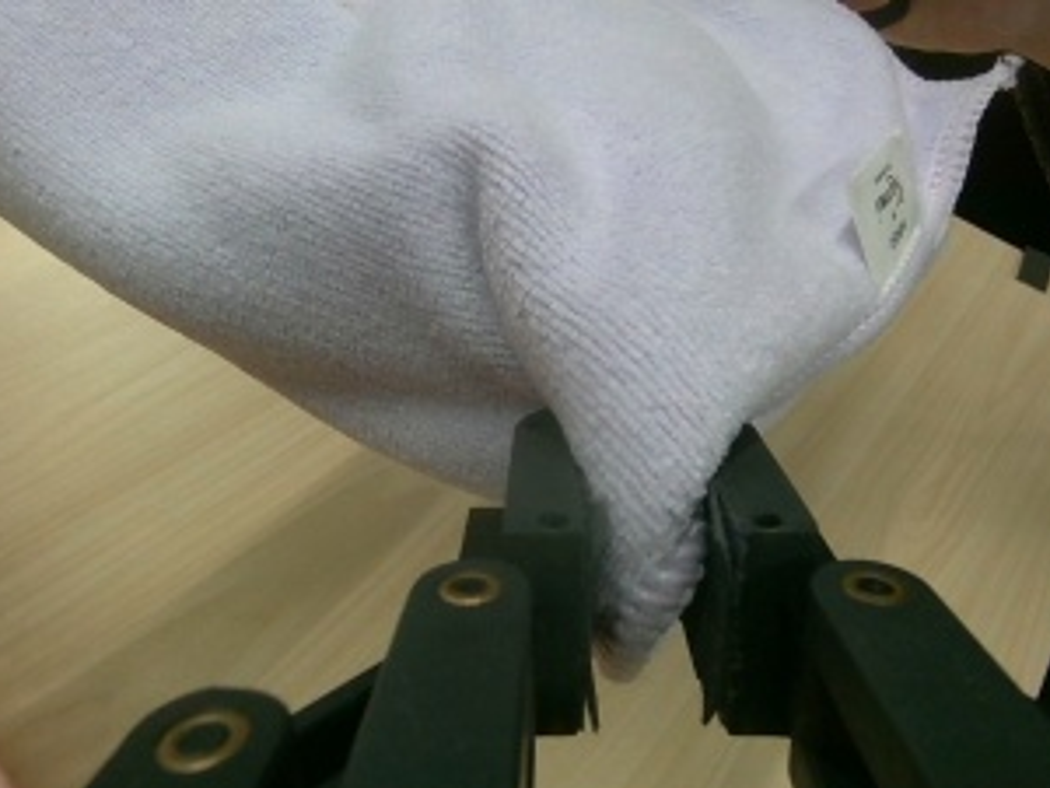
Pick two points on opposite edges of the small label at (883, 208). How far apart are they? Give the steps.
Physical size ≈ 2.2 cm
Opposite edges: (879, 153), (891, 286)
Apparent size = √((891 − 879)² + (286 − 153)²) = 134 px
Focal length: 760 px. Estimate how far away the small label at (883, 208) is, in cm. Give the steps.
Distance from the camera = focal length × physical size / apparent size = 760 × 2.2 / 134 = 12.5 cm
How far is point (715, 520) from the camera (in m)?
0.09
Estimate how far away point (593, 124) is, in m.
0.10
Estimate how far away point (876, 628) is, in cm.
6.4
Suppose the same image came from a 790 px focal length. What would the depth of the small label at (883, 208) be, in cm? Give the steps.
Distance from the camera = focal length × physical size / apparent size = 790 × 2.2 / 134 = 13.0 cm
